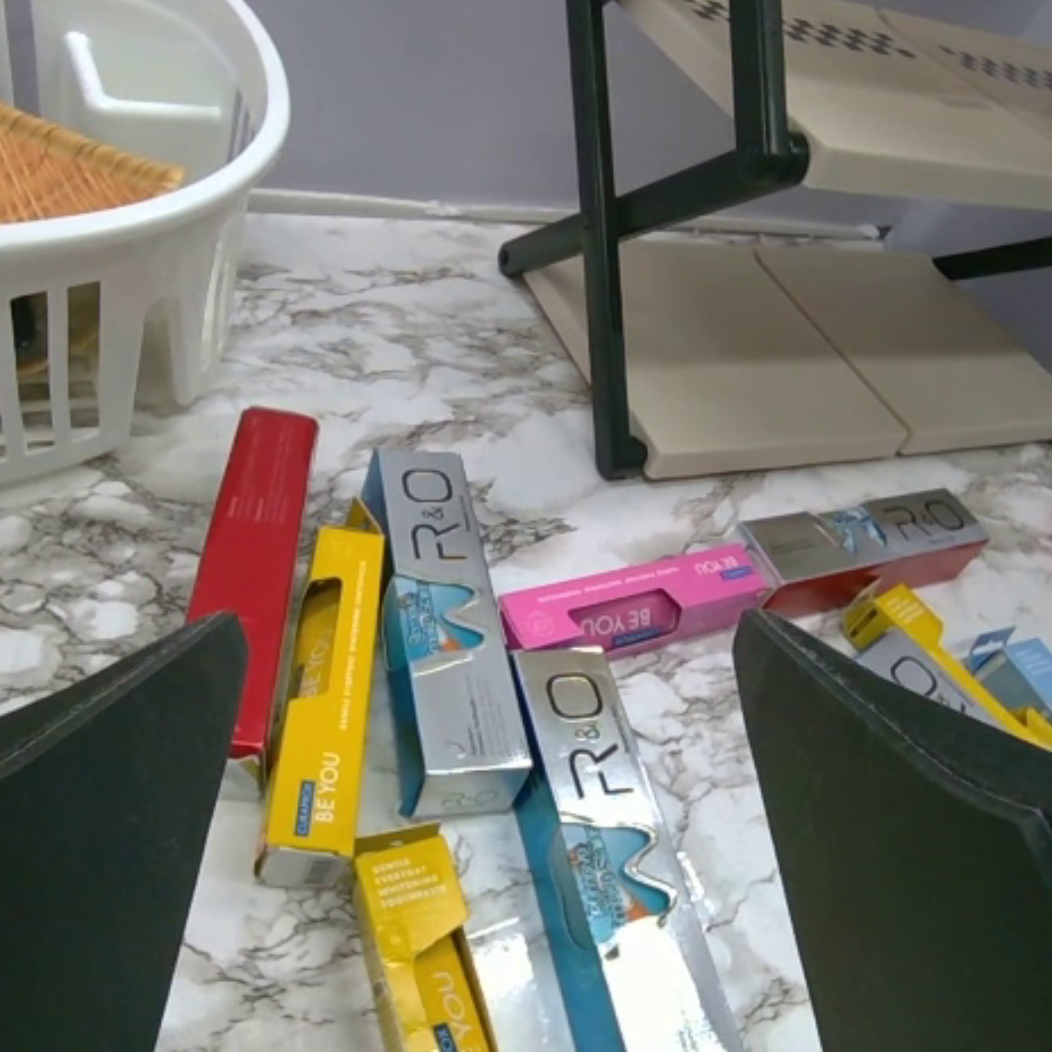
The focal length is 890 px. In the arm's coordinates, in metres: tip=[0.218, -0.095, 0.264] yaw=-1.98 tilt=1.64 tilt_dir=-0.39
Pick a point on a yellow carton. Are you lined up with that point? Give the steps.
Yellow carton: at (412, 909)
Spot straight below the gripper: (317, 1028)
Gap right in the image ≈ 0.026 m
Gap up in the image ≈ 0.033 m
Image right, in the arm's axes = (cos(yaw), sin(yaw)) = (cos(-1.98), sin(-1.98)) = (-0.398, -0.917)
Image up, in the arm's axes = (-sin(yaw), cos(yaw)) = (0.917, -0.398)
Move = gap right · image right + gap up · image up = 0.026 · (-0.398, -0.917) + 0.033 · (0.917, -0.398) = (0.020, -0.037) m
Goal = tip + move = (0.218, -0.095) + (0.020, -0.037) = (0.238, -0.132) m
Length of the move = √(0.020² + (-0.037)²) = 0.042 m
Lined up (within 0.02 m)? 0.042 ≥ 0.02, so no
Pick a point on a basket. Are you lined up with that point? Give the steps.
Basket: at (39, 285)
Spot straight below the gripper: (317, 1028)
Gap right in the image ≈ -0.158 m
Gap up in the image ≈ 0.216 m
Image right, in the arm's axes = (cos(yaw), sin(yaw)) = (cos(-1.98), sin(-1.98)) = (-0.398, -0.917)
Image up, in the arm's axes = (-sin(yaw), cos(yaw)) = (0.917, -0.398)
Move = gap right · image right + gap up · image up = -0.158 · (-0.398, -0.917) + 0.216 · (0.917, -0.398) = (0.261, 0.059) m
Goal = tip + move = (0.218, -0.095) + (0.261, 0.059) = (0.479, -0.036) m
Length of the move = √(0.261² + 0.059²) = 0.268 m
Lined up (within 0.02 m)? 0.268 ≥ 0.02, so no
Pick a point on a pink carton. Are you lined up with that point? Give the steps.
Pink carton: at (630, 610)
Spot straight below the gripper: (317, 1028)
Gap right in the image ≈ 0.127 m
Gap up in the image ≈ 0.198 m
Image right, in the arm's axes = (cos(yaw), sin(yaw)) = (cos(-1.98), sin(-1.98)) = (-0.398, -0.917)
Image up, in the arm's axes = (-sin(yaw), cos(yaw)) = (0.917, -0.398)
Move = gap right · image right + gap up · image up = 0.127 · (-0.398, -0.917) + 0.198 · (0.917, -0.398) = (0.131, -0.195) m
Goal = tip + move = (0.218, -0.095) + (0.131, -0.195) = (0.349, -0.290) m
Length of the move = √(0.131² + (-0.195)²) = 0.235 m
Lined up (within 0.02 m)? 0.235 ≥ 0.02, so no
